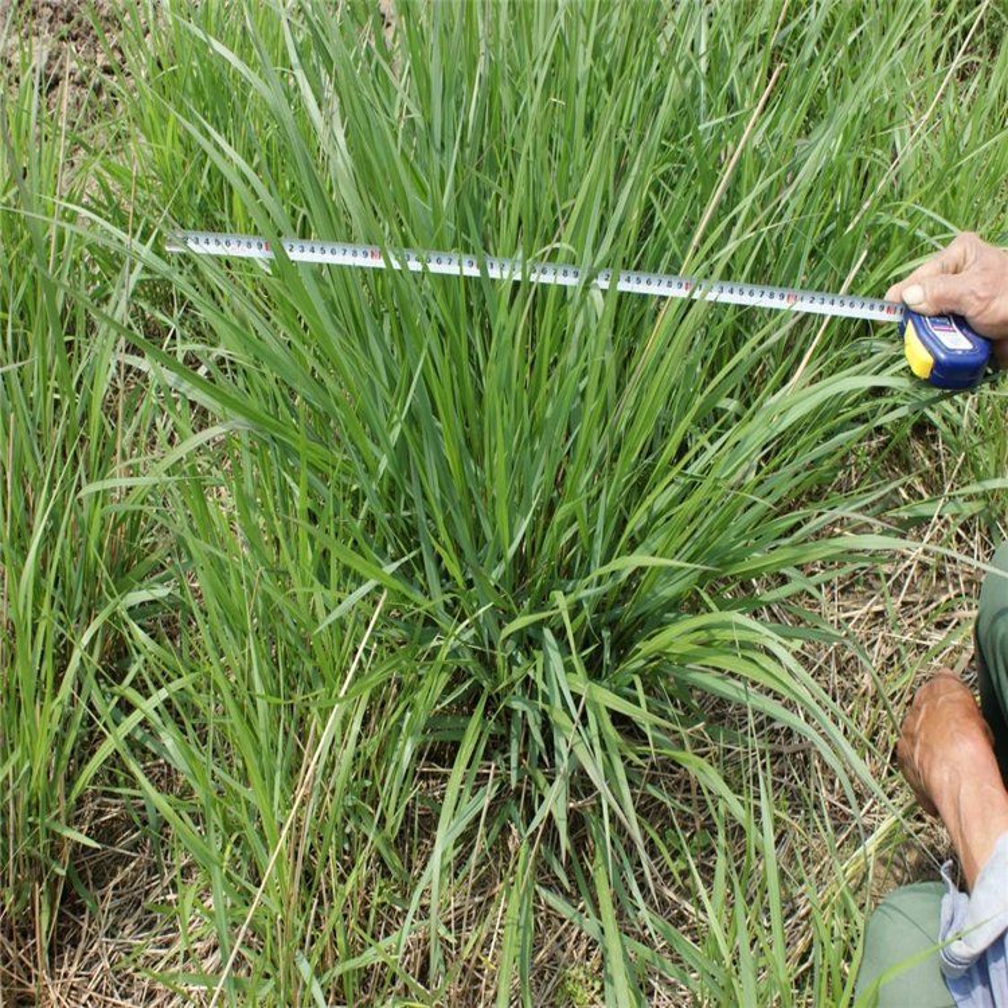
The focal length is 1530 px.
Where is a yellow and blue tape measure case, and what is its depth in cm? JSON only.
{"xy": [944, 350], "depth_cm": 133.5}
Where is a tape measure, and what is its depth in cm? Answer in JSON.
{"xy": [925, 339], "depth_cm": 135.3}
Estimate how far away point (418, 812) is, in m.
1.369
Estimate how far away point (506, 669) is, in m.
1.320
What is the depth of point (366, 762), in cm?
134.8
